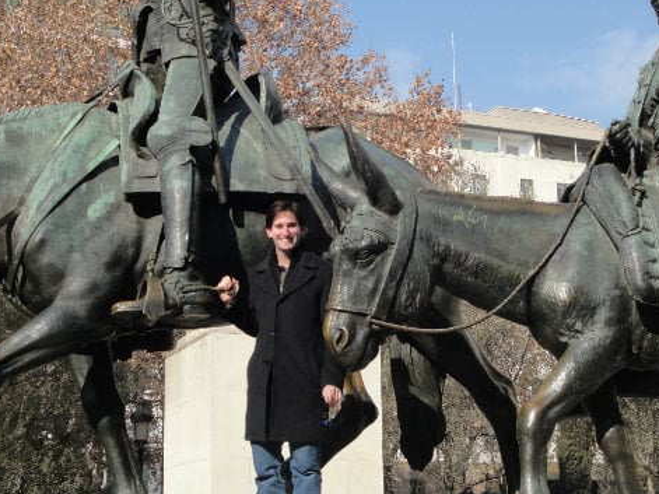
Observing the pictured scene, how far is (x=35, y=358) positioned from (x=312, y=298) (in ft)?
5.42

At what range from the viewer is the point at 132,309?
22.9 ft

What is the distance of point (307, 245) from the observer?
25.5 ft

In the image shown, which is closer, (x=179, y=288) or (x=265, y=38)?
(x=179, y=288)

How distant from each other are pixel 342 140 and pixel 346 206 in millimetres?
688

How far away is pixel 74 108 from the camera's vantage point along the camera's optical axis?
25.7 feet

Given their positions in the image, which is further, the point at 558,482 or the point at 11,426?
the point at 558,482

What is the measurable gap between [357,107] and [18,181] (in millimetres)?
28604

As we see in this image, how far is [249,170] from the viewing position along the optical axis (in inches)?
297

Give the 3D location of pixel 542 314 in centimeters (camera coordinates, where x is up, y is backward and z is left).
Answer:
(-40, -709, -127)

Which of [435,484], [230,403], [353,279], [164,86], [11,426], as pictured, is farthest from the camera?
[435,484]

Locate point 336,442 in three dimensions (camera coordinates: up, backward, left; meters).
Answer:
(-1.28, -7.73, -0.04)

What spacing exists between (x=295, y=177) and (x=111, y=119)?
1298 mm

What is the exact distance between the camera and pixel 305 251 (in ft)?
23.3

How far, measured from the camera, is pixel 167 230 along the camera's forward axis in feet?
22.9

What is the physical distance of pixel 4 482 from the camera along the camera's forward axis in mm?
27402

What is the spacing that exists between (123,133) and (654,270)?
3355 millimetres

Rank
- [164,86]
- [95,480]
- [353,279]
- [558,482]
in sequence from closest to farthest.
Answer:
[353,279]
[164,86]
[95,480]
[558,482]

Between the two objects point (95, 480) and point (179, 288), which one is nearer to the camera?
point (179, 288)

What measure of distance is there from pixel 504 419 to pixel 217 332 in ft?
13.1

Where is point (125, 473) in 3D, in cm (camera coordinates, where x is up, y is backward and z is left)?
(-144, -745, 130)

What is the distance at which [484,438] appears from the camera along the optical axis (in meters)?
38.6

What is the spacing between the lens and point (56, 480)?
30450mm
